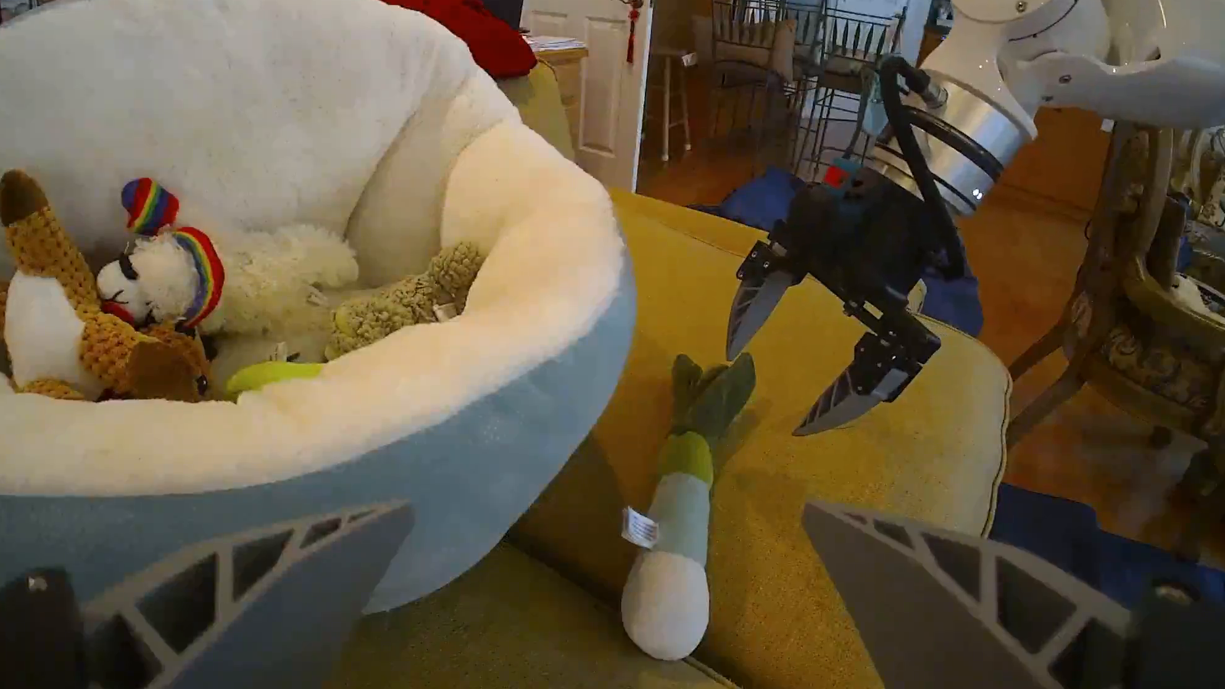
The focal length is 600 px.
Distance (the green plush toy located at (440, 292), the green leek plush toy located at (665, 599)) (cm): 25.2
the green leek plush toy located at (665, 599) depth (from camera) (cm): 34.9
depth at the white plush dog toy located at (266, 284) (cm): 36.3
